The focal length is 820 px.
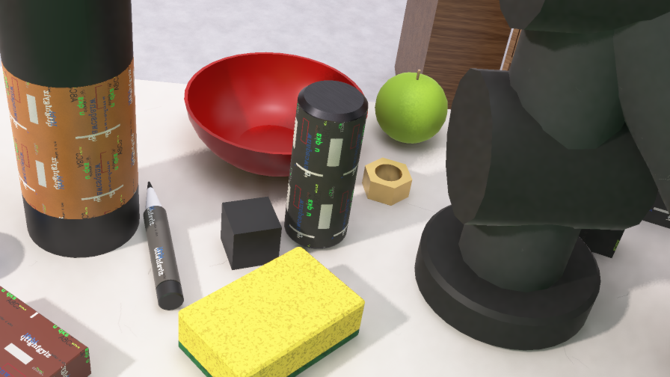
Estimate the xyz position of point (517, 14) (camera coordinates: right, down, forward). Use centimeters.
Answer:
(10.8, -10.3, 48.8)

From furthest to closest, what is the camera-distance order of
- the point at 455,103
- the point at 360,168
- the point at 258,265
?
the point at 360,168, the point at 258,265, the point at 455,103

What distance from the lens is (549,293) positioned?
619 mm

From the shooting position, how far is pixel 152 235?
25.29 inches

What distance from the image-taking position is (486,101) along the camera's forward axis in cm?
53.9

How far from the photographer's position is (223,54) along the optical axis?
8.223ft

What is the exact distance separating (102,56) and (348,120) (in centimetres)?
17.6

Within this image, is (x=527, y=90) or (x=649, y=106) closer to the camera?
(x=649, y=106)

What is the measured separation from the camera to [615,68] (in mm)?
493

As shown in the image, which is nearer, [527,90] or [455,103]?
[527,90]

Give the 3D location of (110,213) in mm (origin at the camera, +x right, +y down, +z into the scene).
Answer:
(-170, 19, 624)

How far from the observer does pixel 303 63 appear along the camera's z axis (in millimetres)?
806

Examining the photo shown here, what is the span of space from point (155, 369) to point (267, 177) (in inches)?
9.09

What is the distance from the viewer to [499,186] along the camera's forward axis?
1.750 ft

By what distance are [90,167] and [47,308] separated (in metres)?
0.11

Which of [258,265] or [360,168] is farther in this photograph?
[360,168]

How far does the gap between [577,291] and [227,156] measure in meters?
0.30

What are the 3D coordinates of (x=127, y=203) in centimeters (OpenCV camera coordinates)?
(-16.0, 1.1, 63.5)

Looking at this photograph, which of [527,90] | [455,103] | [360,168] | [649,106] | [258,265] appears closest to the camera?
[649,106]

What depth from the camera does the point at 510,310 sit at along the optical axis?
0.60 m

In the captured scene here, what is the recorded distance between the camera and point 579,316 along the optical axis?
0.61 m

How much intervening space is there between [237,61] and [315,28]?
195.7 centimetres

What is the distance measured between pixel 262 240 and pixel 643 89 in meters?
0.30
